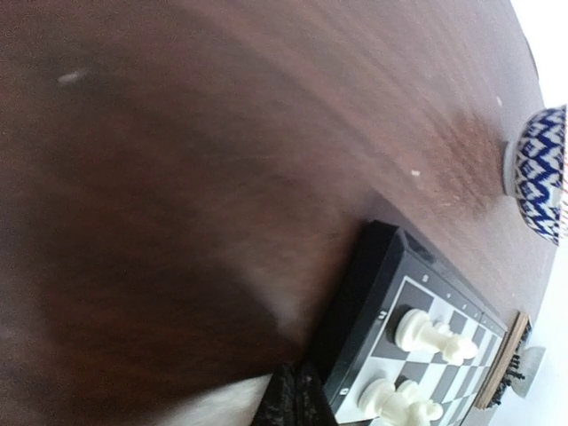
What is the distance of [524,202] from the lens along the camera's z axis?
6.93 inches

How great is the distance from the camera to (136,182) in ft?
0.21

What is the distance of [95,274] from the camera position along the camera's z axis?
0.06 meters

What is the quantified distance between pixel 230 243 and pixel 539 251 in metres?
0.55

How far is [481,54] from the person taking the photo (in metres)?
0.16

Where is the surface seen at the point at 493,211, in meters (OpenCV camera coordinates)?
(0.158, -0.008, 0.197)

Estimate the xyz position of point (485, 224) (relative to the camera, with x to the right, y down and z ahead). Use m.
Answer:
(0.142, 0.002, 0.188)

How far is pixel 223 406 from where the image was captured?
0.09m

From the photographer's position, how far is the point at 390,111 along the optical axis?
0.357 ft

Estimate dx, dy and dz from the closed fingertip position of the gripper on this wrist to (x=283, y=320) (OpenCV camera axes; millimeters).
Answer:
(-4, -20, 3)

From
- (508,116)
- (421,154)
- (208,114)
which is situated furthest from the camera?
(508,116)

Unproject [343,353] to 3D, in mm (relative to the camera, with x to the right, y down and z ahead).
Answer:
(17, 44, 93)

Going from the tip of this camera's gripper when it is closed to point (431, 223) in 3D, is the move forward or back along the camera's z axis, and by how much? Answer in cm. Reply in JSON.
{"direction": "forward", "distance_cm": 4.6}

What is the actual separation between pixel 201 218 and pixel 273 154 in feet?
0.09

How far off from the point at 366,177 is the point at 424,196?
0.04 m

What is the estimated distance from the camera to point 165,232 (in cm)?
7.0

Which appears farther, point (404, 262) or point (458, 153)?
point (458, 153)

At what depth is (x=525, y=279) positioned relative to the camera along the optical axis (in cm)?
34.7

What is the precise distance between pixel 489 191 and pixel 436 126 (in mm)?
95

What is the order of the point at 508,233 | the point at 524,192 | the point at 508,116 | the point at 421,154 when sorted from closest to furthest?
the point at 421,154 → the point at 524,192 → the point at 508,116 → the point at 508,233

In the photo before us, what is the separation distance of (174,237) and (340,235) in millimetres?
57

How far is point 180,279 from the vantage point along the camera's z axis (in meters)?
0.07

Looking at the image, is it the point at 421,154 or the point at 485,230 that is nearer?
the point at 421,154

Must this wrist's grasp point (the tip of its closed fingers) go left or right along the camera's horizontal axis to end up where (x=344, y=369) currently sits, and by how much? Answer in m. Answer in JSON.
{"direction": "right", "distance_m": 0.017}

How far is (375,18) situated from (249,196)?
0.09 m

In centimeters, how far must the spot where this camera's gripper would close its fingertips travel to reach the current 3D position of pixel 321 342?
1.6

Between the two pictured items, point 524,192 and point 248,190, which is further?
point 524,192
